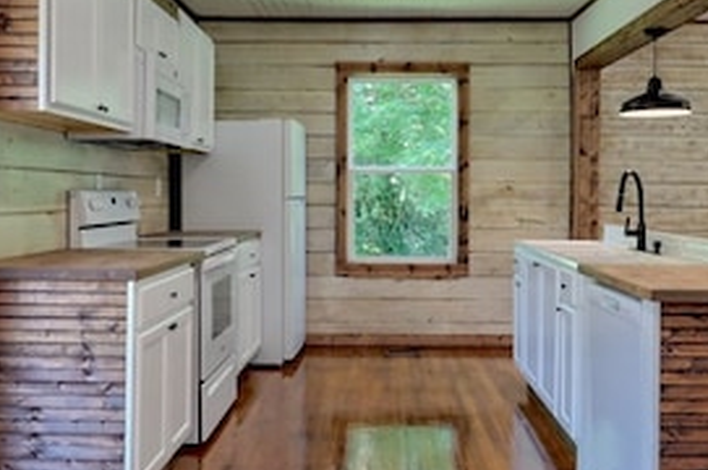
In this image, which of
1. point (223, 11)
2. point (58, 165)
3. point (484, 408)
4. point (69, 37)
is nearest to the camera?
point (69, 37)

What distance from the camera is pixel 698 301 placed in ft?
7.96

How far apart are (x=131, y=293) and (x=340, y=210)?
351 cm

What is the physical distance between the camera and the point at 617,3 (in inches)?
193

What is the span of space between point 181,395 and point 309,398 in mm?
1400

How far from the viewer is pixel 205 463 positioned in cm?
366

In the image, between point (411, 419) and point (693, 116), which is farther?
point (693, 116)

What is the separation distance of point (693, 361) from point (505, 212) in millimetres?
3785

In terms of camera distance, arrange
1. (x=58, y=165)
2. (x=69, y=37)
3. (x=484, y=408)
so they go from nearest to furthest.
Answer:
1. (x=69, y=37)
2. (x=58, y=165)
3. (x=484, y=408)

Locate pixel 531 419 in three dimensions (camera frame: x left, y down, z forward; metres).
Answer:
(-0.95, 0.97, 4.31)

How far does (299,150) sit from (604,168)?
2.38m

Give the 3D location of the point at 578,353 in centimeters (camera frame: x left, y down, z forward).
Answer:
(-95, 50, 338)

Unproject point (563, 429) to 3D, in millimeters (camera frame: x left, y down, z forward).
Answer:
(-1024, 943, 3941)

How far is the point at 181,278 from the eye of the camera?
11.3 feet

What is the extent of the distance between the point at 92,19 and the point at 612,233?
118 inches

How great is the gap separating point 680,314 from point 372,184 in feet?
13.2

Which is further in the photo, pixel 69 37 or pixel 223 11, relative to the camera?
pixel 223 11

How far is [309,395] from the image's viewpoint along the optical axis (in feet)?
15.9

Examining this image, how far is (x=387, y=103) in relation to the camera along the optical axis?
6294mm

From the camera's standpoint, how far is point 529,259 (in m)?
4.40

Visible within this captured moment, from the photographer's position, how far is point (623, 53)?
524 cm

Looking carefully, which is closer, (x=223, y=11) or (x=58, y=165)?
(x=58, y=165)

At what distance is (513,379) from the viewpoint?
5230mm
